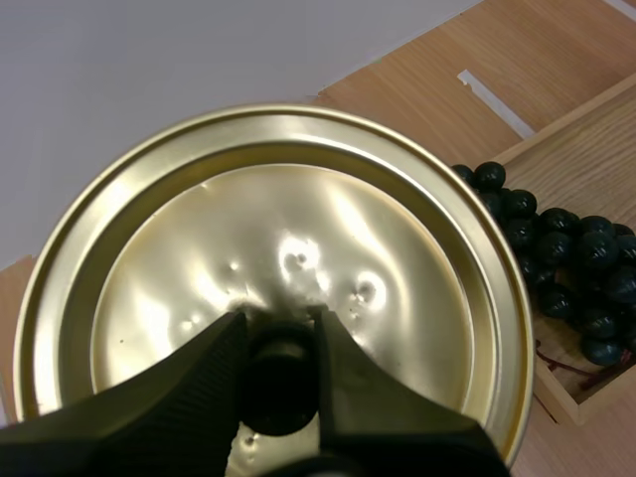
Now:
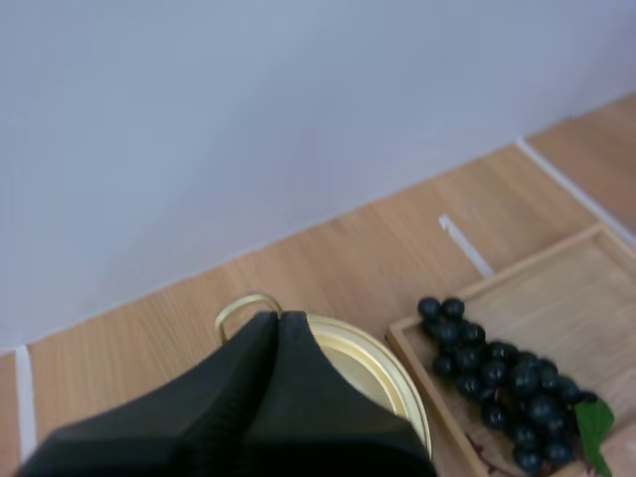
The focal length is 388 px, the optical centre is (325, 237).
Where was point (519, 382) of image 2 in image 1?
[593, 254]
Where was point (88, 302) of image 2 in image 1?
[29, 229]
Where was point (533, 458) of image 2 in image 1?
[609, 347]
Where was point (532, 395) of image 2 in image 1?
[611, 268]
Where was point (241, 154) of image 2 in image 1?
out of view
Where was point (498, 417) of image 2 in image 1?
[563, 304]
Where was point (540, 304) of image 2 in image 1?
[599, 162]
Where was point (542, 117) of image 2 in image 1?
out of view
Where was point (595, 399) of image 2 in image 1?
out of view
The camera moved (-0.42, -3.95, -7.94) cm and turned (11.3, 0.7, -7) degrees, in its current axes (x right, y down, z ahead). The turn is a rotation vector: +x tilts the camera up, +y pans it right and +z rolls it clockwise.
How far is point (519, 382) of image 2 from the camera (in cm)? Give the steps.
Same point in image 1: (593, 254)
Lens distortion: small
With the camera's turn undone = (593, 254) rotated by (-11.3, -0.7, 7) degrees = (587, 365)
Disparity in x = 587 - 519 = 68 px
Pixels from centre = 587 - 325 = 262 px
Depth = (focal length · move right - pixels from centre · move ahead) / disparity = (388 · (-0.42) - 262 · (-7.94)) / 68 = (-162.96 - (-2080.28)) / 68 = 1917.32 / 68 = 28.2 cm
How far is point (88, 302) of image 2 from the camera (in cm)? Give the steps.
Same point in image 1: (29, 229)
Lens distortion: small
With the camera's turn undone = (29, 229) rotated by (-11.3, -0.7, 7) degrees = (18, 269)
Disparity in x = 18 - 88 = -70 px
Pixels from centre = 18 - 325 = -307 px
Depth = (focal length · move right - pixels from centre · move ahead) / disparity = (388 · (-0.42) - (-307) · (-7.94)) / (-70) = (-162.96 - 2437.58) / (-70) = -2600.54 / (-70) = 37.2 cm
